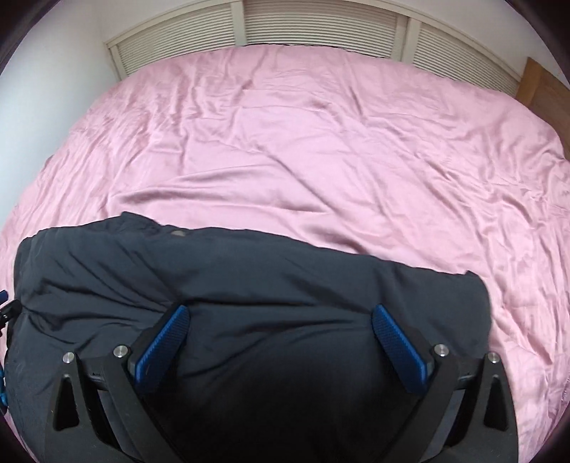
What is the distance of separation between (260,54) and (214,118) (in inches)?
14.54

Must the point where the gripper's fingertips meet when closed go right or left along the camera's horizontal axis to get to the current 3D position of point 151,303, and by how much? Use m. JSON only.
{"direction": "left", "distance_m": 0.089}

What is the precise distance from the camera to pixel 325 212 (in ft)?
0.736

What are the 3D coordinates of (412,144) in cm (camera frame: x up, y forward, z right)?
(15.7, 28.8, 21.4)

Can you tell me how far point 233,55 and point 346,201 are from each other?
624 mm

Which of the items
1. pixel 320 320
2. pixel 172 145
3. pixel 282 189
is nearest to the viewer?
pixel 320 320

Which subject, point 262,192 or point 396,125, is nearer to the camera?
point 262,192

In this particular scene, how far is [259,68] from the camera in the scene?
16.82 inches

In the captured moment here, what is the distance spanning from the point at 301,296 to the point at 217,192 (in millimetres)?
178

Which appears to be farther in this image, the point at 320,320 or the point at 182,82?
the point at 182,82

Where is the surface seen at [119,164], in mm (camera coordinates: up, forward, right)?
(131, 284, -280)

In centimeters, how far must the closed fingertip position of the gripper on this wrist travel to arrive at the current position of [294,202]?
13.3

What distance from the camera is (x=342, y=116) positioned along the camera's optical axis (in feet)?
1.028

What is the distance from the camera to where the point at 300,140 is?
284mm

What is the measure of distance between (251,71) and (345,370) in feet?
1.965

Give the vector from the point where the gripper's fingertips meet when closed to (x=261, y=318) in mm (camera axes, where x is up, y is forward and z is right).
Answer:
(-7, -13, -13)

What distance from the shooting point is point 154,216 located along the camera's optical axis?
235 millimetres

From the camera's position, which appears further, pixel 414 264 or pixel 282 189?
pixel 282 189

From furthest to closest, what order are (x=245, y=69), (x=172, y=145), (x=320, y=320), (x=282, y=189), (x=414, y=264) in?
(x=245, y=69) → (x=172, y=145) → (x=282, y=189) → (x=414, y=264) → (x=320, y=320)

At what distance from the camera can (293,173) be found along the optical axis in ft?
0.842

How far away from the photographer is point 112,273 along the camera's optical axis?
125mm

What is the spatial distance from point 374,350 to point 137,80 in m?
0.953

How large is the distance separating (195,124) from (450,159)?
0.440 m

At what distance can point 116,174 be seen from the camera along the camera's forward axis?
27.5 centimetres

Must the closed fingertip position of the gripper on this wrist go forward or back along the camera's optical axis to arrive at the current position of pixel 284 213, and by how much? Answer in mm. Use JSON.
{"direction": "forward", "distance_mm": 106}

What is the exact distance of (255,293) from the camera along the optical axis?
11.9 cm

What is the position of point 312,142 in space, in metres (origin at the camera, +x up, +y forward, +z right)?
(0.134, 0.280, 0.041)
